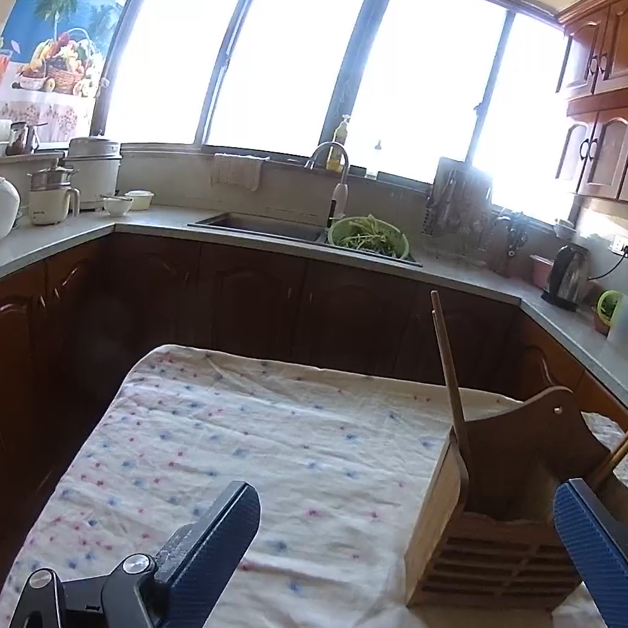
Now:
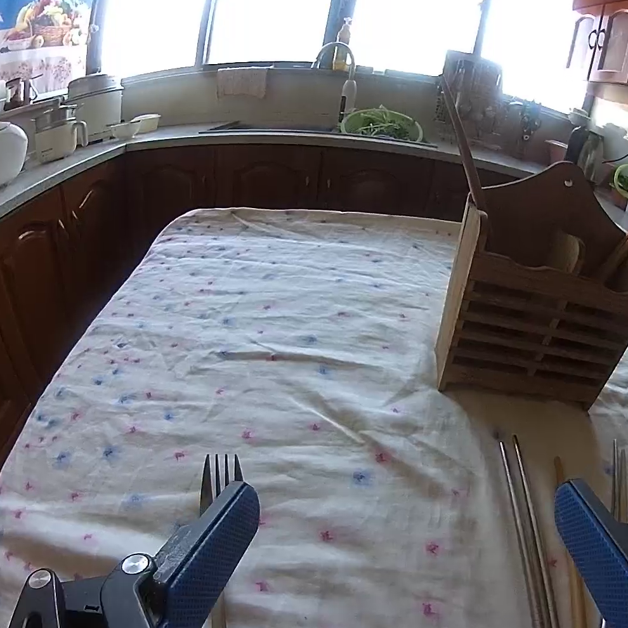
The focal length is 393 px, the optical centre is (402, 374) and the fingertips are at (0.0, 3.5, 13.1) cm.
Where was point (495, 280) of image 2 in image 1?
[470, 535]
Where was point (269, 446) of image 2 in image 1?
out of view
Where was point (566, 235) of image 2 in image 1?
[548, 474]
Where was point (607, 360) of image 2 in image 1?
[574, 579]
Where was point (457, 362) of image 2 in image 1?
[427, 590]
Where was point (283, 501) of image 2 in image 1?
out of view
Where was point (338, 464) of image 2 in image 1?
out of view
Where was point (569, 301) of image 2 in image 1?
[542, 545]
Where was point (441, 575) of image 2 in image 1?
out of view
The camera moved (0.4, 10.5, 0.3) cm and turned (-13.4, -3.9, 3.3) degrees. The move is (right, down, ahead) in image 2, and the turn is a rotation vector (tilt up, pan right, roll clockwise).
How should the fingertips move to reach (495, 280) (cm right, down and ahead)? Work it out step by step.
In image 1: (470, 535)
Lens distortion: too large to triangulate
Estimated depth ≈ 24.5 cm
Right of the camera ≈ 6.0 cm
Down from the camera ≈ -6.2 cm
From the fingertips = (right, down, depth) − fingertips = (6.0, -6.2, 24.5) − (0.0, 3.5, 13.1) = (6.0, -9.7, 11.4) cm
Between the fingers? no
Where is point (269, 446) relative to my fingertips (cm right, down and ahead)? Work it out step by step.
In image 1: out of view, so can't triangulate
Estimated depth ≈ 23.4 cm
Right of the camera ≈ -8.4 cm
Down from the camera ≈ 4.5 cm
From the fingertips = (right, down, depth) − fingertips = (-8.4, 4.5, 23.4) − (0.0, 3.5, 13.1) = (-8.4, 1.0, 10.3) cm
Between the fingers? no
